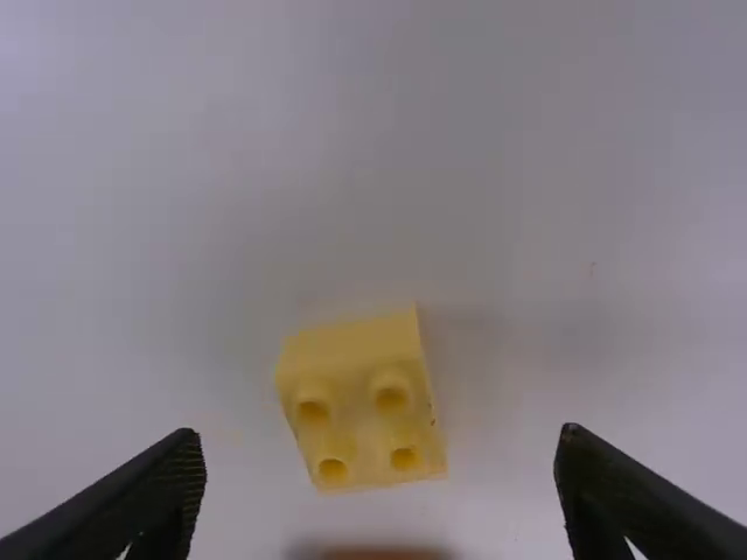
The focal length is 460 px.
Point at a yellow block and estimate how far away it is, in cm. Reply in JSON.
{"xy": [351, 379], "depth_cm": 9.0}
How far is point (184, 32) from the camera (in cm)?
8.3
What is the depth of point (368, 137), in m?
0.090
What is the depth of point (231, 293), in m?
0.107
